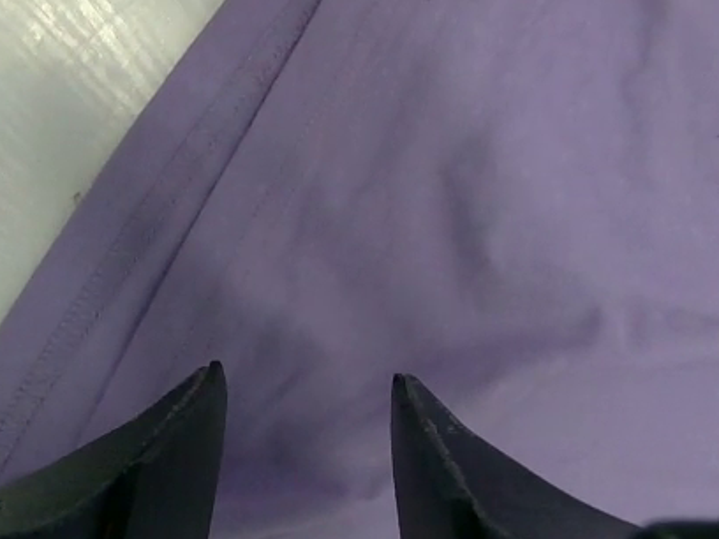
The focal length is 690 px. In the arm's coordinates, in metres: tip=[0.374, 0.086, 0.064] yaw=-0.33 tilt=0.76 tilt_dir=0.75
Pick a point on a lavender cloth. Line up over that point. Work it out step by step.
Lavender cloth: at (541, 145)
Spot straight below the gripper: (242, 331)
Offset right in the image ≈ 0.097 m
Offset up in the image ≈ 0.051 m
Image right, in the arm's axes = (cos(yaw), sin(yaw)) = (cos(-0.33), sin(-0.33)) = (0.946, -0.324)
Image up, in the arm's axes = (-sin(yaw), cos(yaw)) = (0.324, 0.946)
Move = offset right × image right + offset up × image up = 0.097 × (0.946, -0.324) + 0.051 × (0.324, 0.946) = (0.108, 0.017) m
New position = tip + move = (0.374, 0.086) + (0.108, 0.017) = (0.482, 0.103) m
Distance to move = √(0.108² + 0.017²) = 0.109 m
Lined up before the move (within 0.02 m)? 0.109 ≥ 0.02, so no
